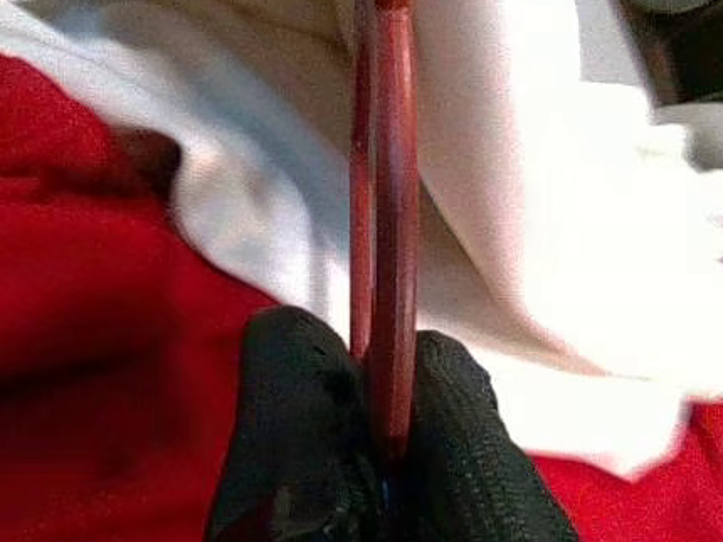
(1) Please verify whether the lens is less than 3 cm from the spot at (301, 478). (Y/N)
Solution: N.
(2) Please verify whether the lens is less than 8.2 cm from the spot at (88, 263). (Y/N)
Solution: N.
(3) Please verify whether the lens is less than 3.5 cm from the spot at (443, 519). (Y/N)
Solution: N.
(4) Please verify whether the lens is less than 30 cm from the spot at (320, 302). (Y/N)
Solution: Y.
